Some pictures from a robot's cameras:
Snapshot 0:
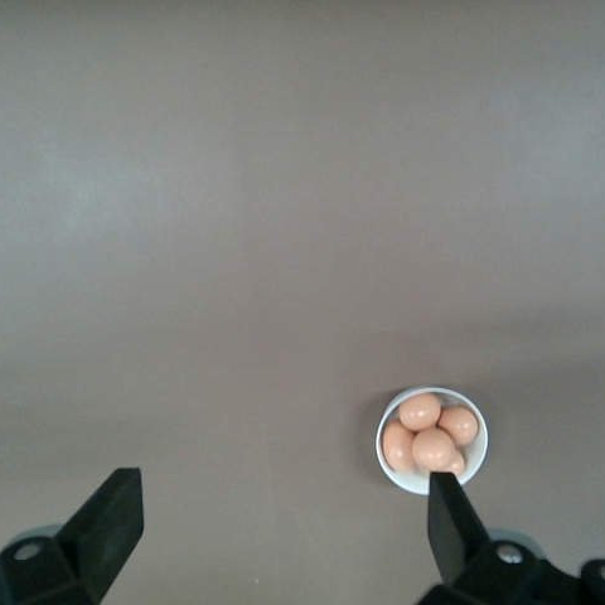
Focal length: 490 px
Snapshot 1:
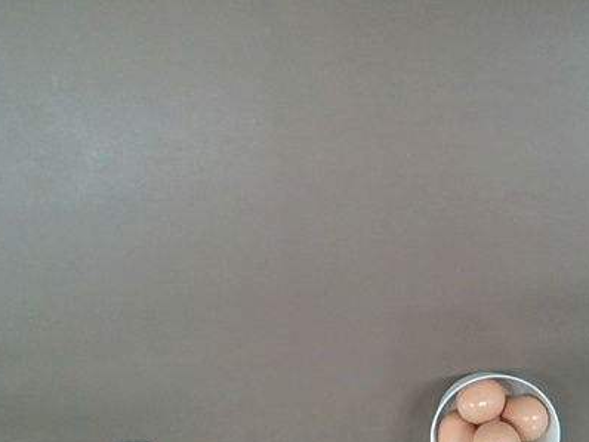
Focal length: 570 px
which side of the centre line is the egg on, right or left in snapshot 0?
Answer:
right
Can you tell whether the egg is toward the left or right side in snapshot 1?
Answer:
right
